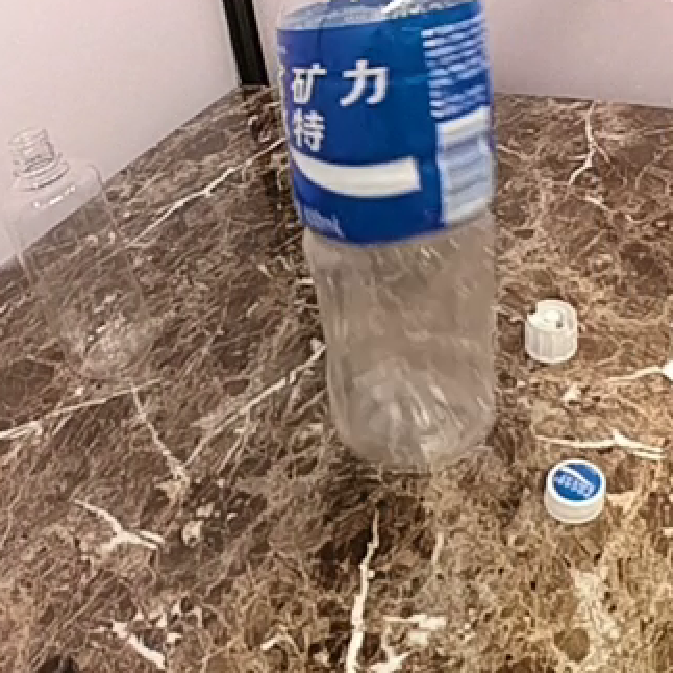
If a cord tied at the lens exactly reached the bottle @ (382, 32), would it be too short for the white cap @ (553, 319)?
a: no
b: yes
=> b
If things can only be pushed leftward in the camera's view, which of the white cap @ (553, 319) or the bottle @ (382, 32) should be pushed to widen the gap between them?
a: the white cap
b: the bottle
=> b
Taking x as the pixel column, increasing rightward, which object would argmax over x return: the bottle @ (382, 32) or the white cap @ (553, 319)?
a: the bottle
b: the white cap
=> b
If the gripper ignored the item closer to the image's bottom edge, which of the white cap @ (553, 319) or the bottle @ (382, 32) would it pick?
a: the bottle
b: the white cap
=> a
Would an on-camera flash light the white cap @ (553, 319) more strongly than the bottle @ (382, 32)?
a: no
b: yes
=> a
